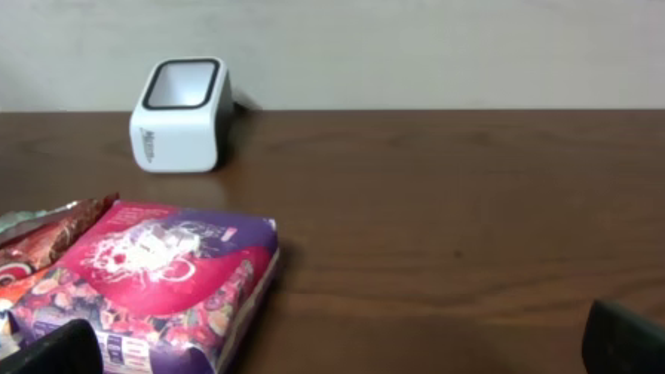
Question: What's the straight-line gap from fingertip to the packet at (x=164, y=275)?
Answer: Roughly 20.4cm.

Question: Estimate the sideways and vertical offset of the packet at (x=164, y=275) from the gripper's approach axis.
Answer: 9.6cm to the left, then 9.3cm down.

